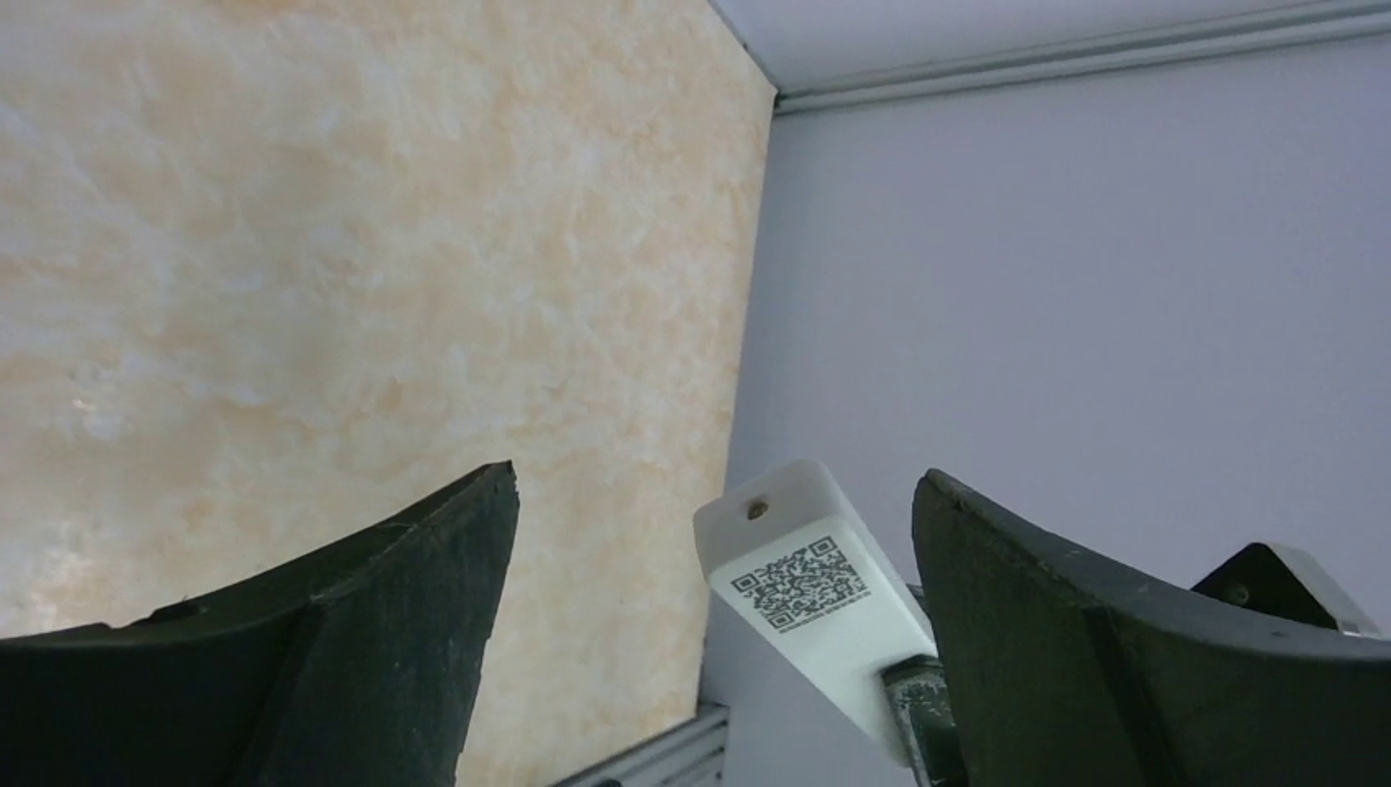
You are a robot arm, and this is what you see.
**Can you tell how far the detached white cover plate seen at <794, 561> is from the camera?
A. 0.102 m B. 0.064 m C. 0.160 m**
C

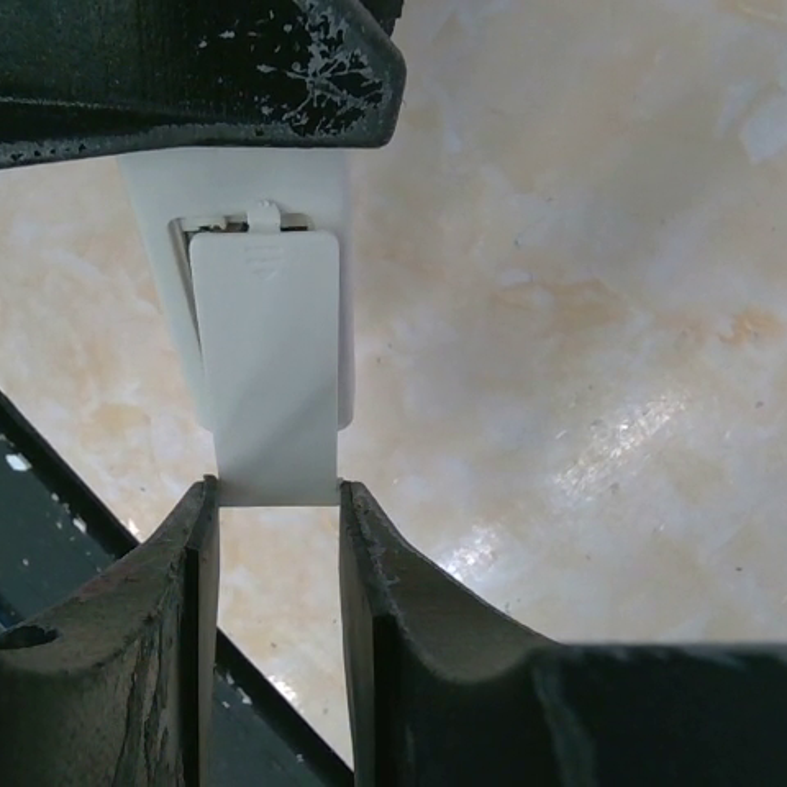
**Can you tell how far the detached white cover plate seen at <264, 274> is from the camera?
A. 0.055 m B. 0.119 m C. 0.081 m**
B

